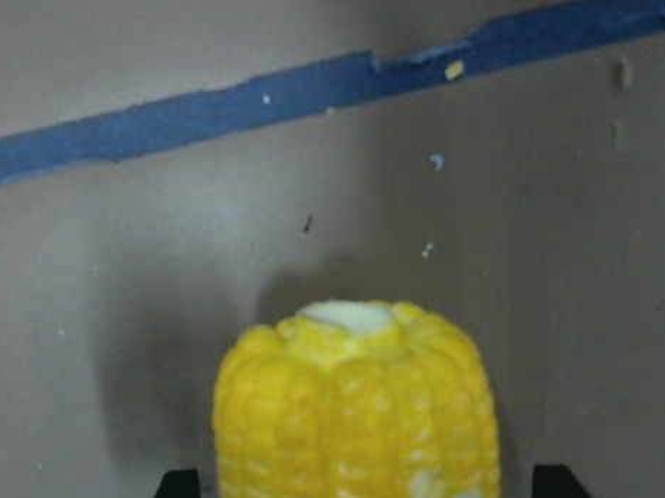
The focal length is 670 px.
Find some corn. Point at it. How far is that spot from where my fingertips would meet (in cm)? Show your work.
Where the fingertips would meet: pixel (362, 494), depth: about 16.0 cm
Corn: pixel (356, 418), depth: about 10.8 cm
Forward = object depth - fingertip depth = 10.8 - 16.0 = -5.2 cm
Right of the fingertips: about -0.5 cm
Down from the fingertips: about -3.2 cm
Distance = sqrt(forward^2 + right^2 + down^2) = sqrt((-5.2)^2 + (-0.5)^2 + (-3.2)^2) = 6.1 cm
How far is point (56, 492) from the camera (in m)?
0.147
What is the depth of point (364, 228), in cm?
13.2
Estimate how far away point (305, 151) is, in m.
0.128
